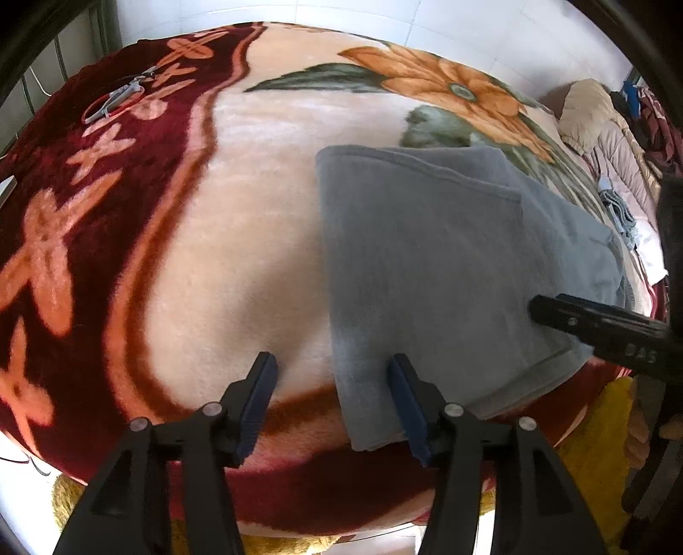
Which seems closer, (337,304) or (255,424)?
(255,424)

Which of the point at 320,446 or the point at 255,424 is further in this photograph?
the point at 320,446

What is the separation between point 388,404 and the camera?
0.112 m

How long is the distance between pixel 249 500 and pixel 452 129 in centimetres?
38.0

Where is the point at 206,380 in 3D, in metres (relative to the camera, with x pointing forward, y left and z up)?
(0.110, 0.059, -0.042)

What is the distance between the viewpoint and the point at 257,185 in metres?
0.159

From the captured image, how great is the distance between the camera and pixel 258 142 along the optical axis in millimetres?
181

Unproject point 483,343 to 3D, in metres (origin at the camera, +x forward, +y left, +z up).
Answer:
(0.130, -0.088, -0.029)

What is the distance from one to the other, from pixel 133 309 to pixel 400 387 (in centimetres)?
14.0

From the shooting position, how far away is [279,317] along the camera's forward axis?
127 mm

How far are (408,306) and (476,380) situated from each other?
59mm

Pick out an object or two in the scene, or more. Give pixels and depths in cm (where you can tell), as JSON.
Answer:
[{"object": "pants", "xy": [427, 256], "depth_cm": 13.8}, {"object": "blanket", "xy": [171, 214], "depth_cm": 14.0}, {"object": "jacket", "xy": [606, 141]}]

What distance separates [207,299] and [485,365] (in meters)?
0.157

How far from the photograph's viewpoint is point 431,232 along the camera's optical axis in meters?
0.143

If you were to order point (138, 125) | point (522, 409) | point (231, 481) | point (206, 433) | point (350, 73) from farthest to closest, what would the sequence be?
point (350, 73) > point (138, 125) > point (522, 409) > point (231, 481) > point (206, 433)

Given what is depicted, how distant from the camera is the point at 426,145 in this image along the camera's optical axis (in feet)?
0.696

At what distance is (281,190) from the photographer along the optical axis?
0.159 m

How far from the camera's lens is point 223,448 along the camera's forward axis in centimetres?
6.3
